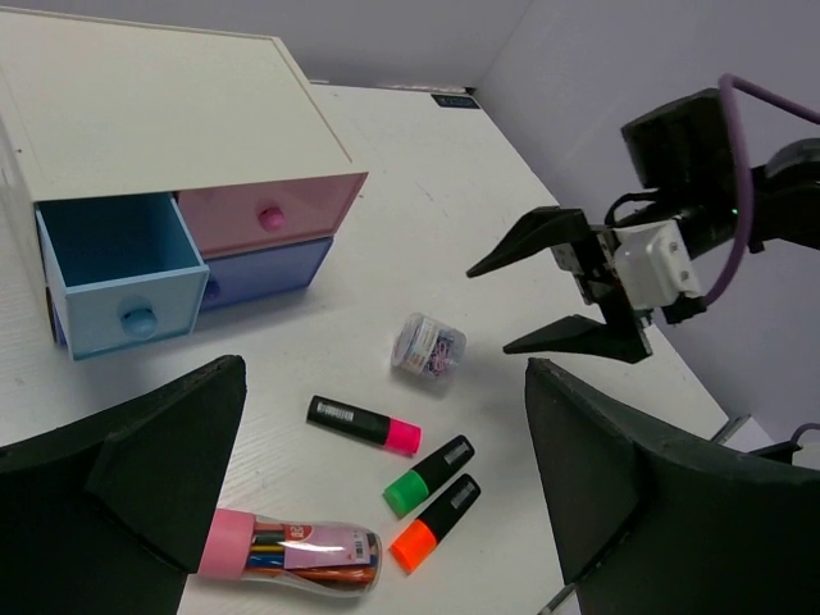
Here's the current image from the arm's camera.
Input: How much lateral travel brings the tool tip in line with the pink cap seen at [226, 551]?
A: right by 10.8 centimetres
B: left by 10.8 centimetres
Output: B
Input: Tell me the sideways offset of the pink drawer seen at [251, 217] relative to the end effector.
A: right by 10.7 centimetres
B: left by 10.7 centimetres
Output: B
Input: Does reaching the light blue drawer seen at [126, 310] mean moving the hand left or right?
A: right
B: left
Output: B
Input: teleop check: sideways distance from claw to the periwinkle drawer seen at [258, 274]?
A: left by 12.3 centimetres
B: right by 12.3 centimetres
Output: A
Input: Current distance from fingertips to the pink marker seen at [393, 434]?
A: 54.8 centimetres
B: 31.6 centimetres
Output: B
Input: How far should the end effector advance along its axis to be level with the pink drawer seen at [251, 217]?
A: 20.9 centimetres
B: 38.8 centimetres
Output: A
